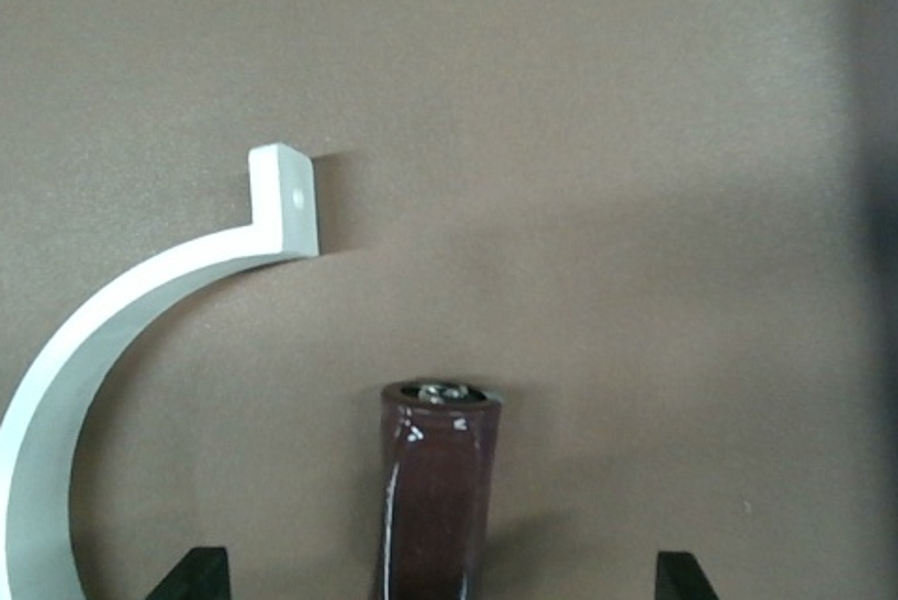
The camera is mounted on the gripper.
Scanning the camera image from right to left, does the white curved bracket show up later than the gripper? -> yes
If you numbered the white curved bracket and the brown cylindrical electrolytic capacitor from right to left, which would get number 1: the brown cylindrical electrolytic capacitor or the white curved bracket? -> the brown cylindrical electrolytic capacitor
